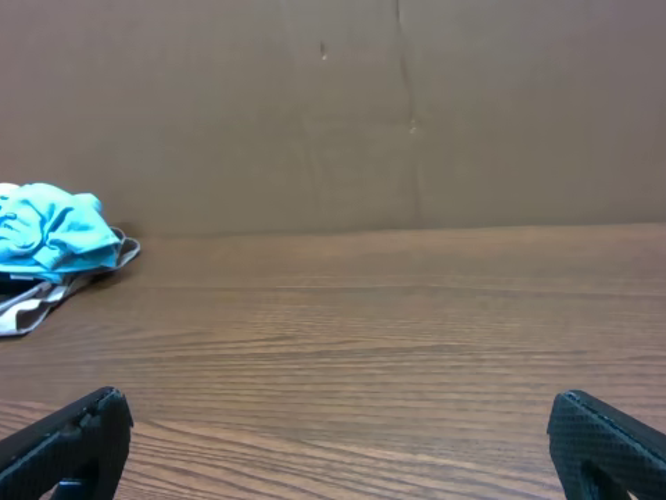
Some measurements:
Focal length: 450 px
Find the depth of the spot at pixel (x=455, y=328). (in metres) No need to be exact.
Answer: 0.42 m.
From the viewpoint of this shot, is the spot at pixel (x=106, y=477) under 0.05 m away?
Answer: No.
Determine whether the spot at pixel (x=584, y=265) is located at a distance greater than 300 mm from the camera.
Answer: Yes.
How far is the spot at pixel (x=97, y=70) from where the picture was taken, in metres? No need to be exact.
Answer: 0.67 m.
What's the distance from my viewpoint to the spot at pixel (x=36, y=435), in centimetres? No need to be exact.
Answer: 7 cm.
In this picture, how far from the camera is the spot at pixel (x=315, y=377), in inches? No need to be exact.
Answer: 15 in.
